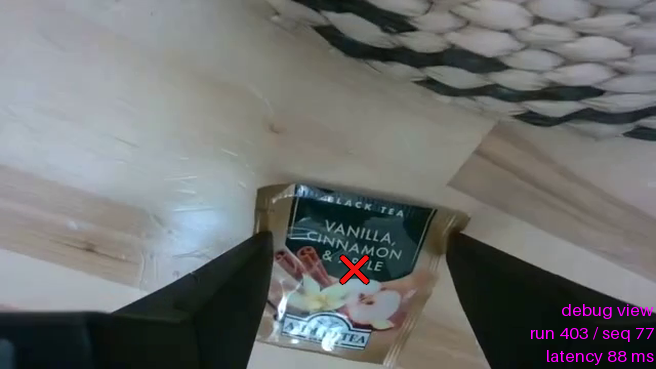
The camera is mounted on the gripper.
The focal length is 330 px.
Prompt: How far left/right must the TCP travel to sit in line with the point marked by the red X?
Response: 0.2 centimetres to the left

